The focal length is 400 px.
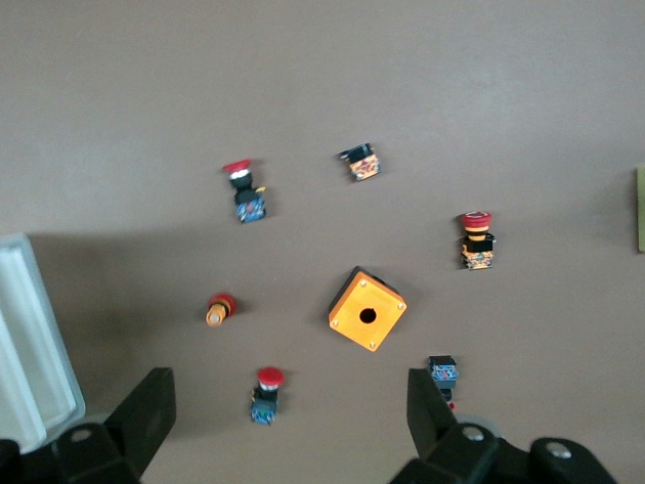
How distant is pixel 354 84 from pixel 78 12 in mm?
348

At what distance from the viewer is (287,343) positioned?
22.76 inches

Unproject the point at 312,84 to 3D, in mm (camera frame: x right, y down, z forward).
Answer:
(-12, -200, 503)

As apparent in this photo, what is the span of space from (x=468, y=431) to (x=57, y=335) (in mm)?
629

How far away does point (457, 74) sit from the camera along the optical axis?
0.50m

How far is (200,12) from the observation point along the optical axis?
19.09 inches

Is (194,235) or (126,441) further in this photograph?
(194,235)

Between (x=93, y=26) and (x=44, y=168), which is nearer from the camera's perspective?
(x=93, y=26)

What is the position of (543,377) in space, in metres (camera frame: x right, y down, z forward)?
(0.336, 0.205, 0.594)

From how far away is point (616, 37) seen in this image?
19.48 inches

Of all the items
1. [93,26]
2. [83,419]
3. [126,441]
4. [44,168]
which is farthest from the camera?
[83,419]

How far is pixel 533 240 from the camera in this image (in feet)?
1.80

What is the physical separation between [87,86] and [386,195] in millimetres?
408

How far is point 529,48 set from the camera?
1.629 feet

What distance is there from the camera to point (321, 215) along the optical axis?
1.767ft

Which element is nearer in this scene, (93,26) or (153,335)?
(93,26)

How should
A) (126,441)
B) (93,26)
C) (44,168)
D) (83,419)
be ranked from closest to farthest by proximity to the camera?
1. (126,441)
2. (93,26)
3. (44,168)
4. (83,419)

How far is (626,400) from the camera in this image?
23.78 inches

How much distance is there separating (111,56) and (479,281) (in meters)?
0.57

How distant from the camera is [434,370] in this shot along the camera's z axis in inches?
22.45

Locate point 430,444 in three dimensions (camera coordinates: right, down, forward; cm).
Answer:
(3.3, 6.2, 11.9)

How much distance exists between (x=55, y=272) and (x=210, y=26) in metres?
0.39

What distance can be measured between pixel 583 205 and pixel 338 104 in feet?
1.19
